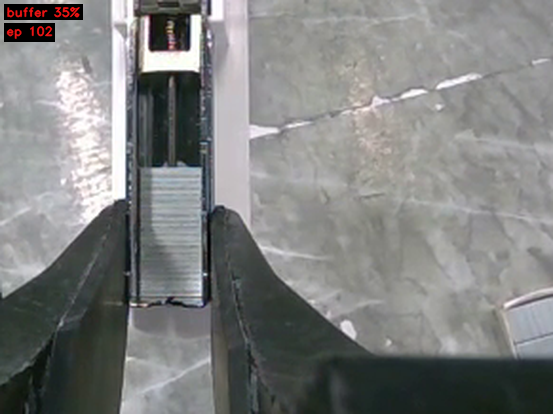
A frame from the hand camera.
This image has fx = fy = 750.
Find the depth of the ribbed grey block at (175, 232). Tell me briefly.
Roughly 14.0 cm.
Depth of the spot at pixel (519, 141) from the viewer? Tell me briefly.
About 30.7 cm.
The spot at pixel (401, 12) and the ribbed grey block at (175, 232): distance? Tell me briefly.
Close to 20.9 cm.
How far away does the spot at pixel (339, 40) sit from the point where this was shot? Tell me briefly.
About 31.5 cm.
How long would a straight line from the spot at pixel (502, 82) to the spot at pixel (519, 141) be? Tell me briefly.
roughly 2.5 cm
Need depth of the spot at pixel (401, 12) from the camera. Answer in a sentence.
The camera is 31.6 cm from the spot at pixel (401, 12).
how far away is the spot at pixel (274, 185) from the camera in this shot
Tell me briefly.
Estimated at 30.7 cm.
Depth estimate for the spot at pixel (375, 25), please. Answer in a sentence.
The depth is 31.6 cm.
